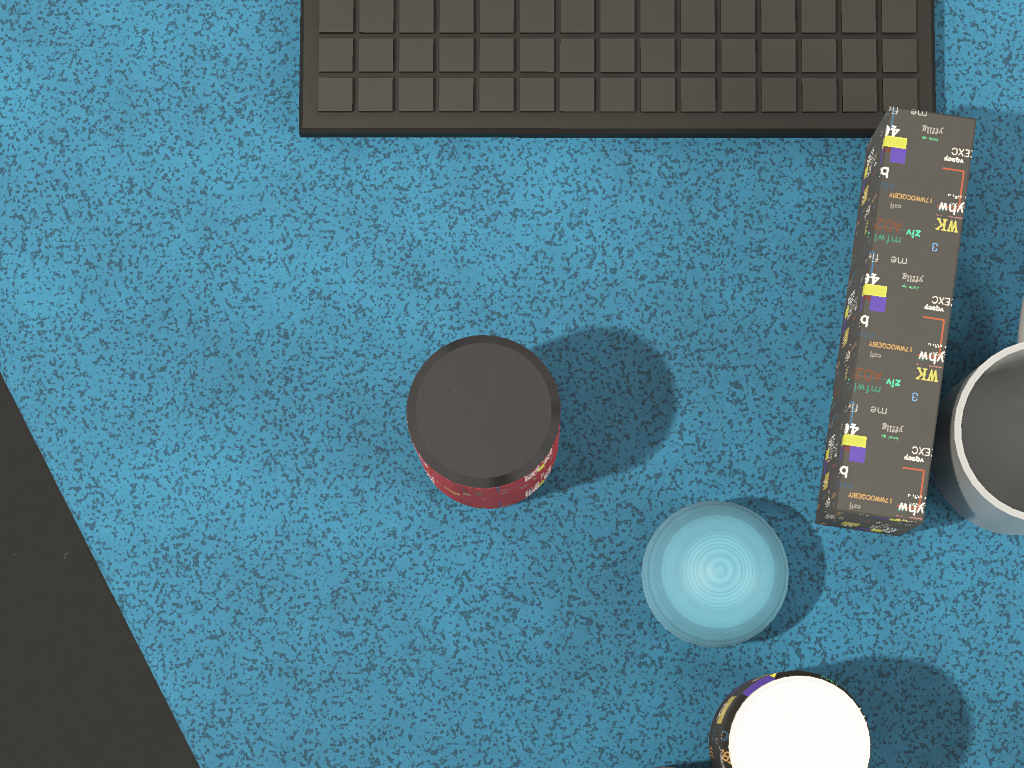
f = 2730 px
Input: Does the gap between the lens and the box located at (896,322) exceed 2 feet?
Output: Yes.
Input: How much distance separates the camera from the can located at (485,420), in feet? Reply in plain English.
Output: The camera is 3.8 feet from the can located at (485,420).
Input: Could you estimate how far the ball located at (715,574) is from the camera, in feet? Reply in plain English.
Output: Looks like 4.0 feet.
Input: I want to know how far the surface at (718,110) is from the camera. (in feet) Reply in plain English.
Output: 4.2 feet or so.
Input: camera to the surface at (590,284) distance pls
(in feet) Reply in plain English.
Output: It's roughly 4.2 feet from the lens.
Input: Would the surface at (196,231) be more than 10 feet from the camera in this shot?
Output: No.
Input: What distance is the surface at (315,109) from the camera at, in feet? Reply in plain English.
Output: 4.2 feet from the camera.
